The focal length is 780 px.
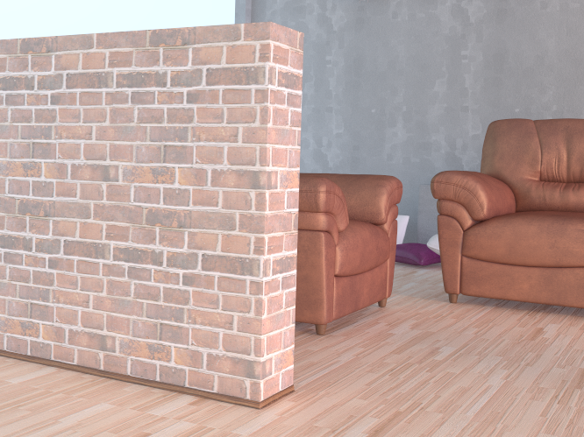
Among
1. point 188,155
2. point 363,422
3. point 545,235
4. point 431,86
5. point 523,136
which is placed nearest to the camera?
point 363,422

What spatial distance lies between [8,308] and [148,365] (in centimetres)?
60

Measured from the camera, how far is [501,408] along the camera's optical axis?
7.32ft

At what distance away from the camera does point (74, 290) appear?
96.2 inches

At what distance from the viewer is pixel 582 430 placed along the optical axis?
2072mm

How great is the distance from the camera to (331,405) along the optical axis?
7.25 feet

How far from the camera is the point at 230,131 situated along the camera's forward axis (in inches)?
84.6

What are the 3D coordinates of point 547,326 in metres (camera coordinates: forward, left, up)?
(3.40, -1.10, -0.46)

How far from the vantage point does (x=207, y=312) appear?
2.22 m

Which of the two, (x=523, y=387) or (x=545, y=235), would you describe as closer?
(x=523, y=387)

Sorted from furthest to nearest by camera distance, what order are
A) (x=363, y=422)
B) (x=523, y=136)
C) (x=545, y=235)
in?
(x=523, y=136) > (x=545, y=235) > (x=363, y=422)

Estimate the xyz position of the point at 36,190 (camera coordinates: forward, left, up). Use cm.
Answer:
(250, 83, 9)

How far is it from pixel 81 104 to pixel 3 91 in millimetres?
340

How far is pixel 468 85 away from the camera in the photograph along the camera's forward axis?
18.0ft

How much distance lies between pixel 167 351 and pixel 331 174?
172 centimetres

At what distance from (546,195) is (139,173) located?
261 cm

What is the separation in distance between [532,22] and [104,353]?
158 inches

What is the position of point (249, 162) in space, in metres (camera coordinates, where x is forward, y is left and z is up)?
(2.13, 0.12, 0.15)

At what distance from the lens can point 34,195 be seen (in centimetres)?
250

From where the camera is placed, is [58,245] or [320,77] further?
[320,77]

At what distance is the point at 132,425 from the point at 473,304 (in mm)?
2284

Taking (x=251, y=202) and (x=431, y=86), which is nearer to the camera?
(x=251, y=202)

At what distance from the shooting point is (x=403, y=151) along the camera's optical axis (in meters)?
5.74
